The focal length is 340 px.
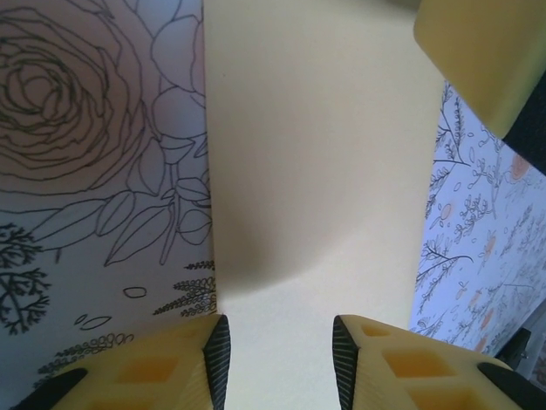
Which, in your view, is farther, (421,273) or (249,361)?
(421,273)

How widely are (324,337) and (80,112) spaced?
0.12 m

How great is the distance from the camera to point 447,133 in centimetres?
14.7

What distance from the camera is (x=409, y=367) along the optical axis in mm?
70

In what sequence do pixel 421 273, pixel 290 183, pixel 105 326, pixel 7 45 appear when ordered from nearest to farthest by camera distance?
pixel 7 45, pixel 105 326, pixel 290 183, pixel 421 273

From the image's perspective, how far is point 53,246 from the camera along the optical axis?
6.6 cm

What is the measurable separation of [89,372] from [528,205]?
0.31m

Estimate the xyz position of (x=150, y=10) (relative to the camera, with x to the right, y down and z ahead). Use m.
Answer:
(-0.023, -0.036, 0.063)

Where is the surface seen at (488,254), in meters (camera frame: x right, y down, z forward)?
(0.156, 0.036, 0.242)

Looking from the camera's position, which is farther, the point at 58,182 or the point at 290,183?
the point at 290,183

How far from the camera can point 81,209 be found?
67mm

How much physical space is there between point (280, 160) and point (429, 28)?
49 millimetres

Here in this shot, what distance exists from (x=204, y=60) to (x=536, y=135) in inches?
2.73

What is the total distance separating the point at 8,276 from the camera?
0.206ft

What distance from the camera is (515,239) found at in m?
0.27

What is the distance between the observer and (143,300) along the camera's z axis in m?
0.08

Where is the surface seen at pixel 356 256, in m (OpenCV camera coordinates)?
(0.033, 0.020, 0.133)

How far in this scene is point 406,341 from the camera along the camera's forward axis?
72mm

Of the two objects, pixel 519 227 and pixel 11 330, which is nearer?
pixel 11 330

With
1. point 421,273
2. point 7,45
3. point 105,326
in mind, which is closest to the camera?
point 7,45

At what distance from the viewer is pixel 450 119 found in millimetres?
145
